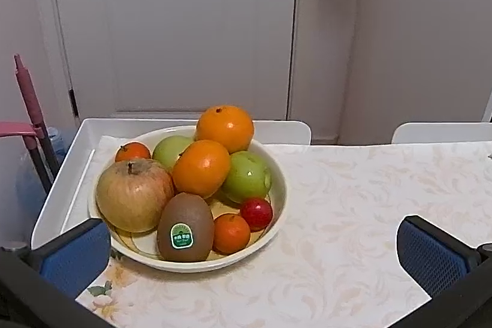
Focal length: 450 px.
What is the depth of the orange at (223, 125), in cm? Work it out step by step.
True span ~ 5.6 cm
Endpoints: (200, 116), (252, 137)
Span in the image = sqrt((252 - 200)**2 + (137 - 116)**2) = 56 px
Depth = focal length * true span / span in the image = 450 * 5.6 / 56 = 45.0 cm
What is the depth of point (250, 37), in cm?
137.1
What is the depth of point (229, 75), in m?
1.450
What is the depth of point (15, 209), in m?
1.140
